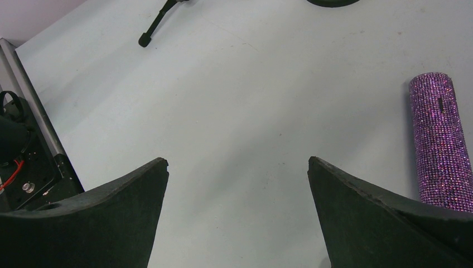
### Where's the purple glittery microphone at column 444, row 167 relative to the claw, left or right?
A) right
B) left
A

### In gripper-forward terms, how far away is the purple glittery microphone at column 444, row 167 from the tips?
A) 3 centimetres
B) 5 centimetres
A

